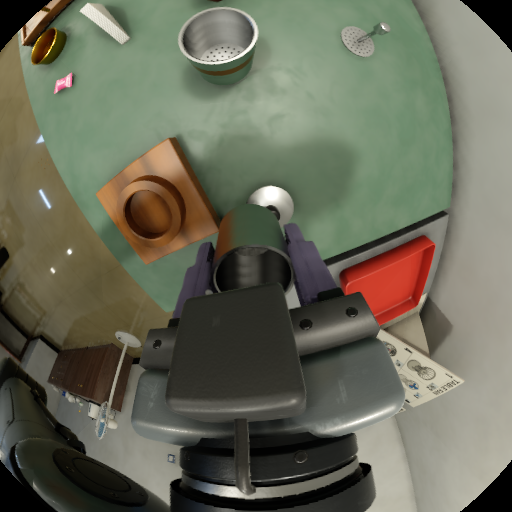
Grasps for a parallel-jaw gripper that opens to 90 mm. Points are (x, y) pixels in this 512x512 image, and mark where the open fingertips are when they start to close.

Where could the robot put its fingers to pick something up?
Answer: [[63, 96], [66, 71]]

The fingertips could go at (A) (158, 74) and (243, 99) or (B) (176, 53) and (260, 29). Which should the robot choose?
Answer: B

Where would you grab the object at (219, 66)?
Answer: [[175, 61], [267, 41]]

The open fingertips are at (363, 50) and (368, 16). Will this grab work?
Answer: Yes

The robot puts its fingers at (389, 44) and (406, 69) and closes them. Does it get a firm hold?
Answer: No

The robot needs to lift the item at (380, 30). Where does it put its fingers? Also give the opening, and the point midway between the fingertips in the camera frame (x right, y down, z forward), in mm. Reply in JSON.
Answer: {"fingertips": [[360, 22], [380, 46]], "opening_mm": 35, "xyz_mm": [122, -236, 84]}

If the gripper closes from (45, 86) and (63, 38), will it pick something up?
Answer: No

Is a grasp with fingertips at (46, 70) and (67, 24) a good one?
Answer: Yes

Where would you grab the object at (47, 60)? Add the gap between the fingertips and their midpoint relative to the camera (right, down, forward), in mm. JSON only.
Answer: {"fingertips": [[40, 72], [66, 23]], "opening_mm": 82, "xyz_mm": [-285, -290, 38]}

